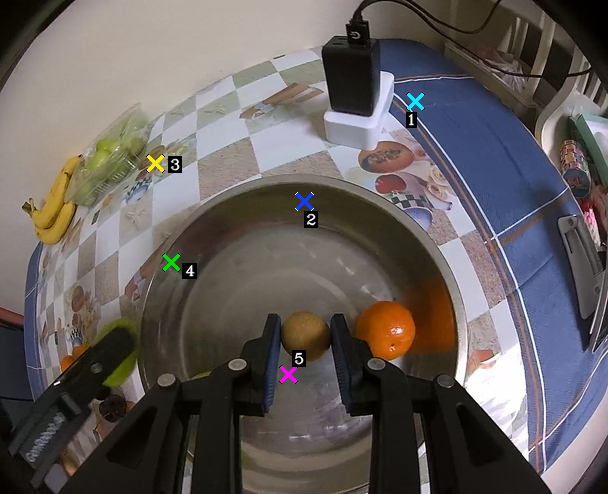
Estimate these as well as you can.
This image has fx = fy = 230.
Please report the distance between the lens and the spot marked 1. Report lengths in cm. 19.8
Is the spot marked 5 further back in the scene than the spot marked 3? No.
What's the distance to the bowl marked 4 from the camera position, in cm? 16.4
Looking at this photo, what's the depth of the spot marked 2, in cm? 16.2
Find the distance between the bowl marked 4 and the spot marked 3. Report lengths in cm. 18.2
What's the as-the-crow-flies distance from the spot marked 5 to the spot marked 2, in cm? 12.3
